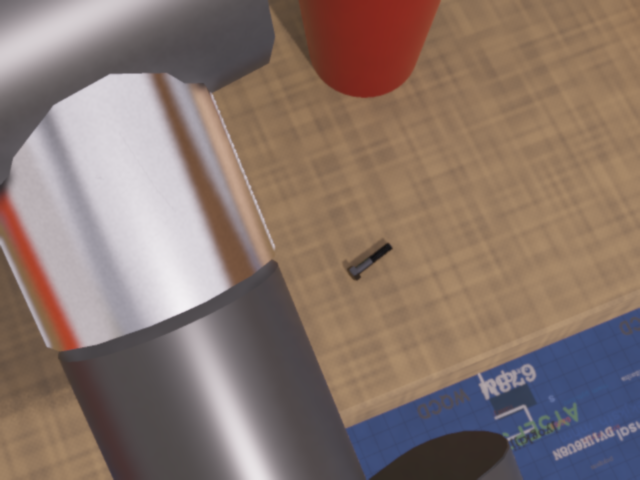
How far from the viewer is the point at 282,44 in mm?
541

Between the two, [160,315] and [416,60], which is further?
[416,60]

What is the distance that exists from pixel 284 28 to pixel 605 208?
0.570 feet

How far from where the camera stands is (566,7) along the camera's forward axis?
1.808 ft

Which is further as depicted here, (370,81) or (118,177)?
(370,81)

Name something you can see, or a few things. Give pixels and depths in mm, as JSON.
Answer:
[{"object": "bolt", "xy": [368, 262], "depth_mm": 495}]

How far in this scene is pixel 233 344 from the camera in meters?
0.230

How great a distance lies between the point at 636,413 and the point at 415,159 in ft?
2.686

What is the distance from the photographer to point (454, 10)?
55.0 cm

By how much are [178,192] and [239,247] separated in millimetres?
18

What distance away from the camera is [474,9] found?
55.0 centimetres

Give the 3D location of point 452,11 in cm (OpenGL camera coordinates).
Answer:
(6.4, 11.1, -54.9)

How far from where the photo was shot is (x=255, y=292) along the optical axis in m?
0.235

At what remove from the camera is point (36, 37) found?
0.680 ft

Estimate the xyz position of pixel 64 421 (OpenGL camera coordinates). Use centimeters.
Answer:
(-10.7, -7.6, -47.2)

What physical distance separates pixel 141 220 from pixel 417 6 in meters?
0.260

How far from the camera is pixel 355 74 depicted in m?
0.507

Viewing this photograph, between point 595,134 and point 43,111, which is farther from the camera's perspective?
point 595,134
